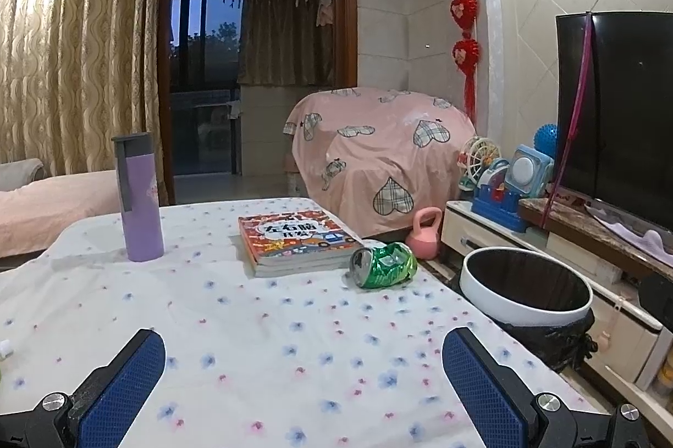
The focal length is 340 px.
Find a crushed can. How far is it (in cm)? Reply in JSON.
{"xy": [384, 264], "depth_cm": 43.5}
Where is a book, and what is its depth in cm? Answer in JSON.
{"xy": [297, 244], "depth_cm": 49.3}
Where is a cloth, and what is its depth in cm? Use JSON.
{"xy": [261, 340], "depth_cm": 33.0}
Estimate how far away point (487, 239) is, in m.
1.242
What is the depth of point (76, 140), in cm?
197.3
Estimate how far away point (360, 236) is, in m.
1.599
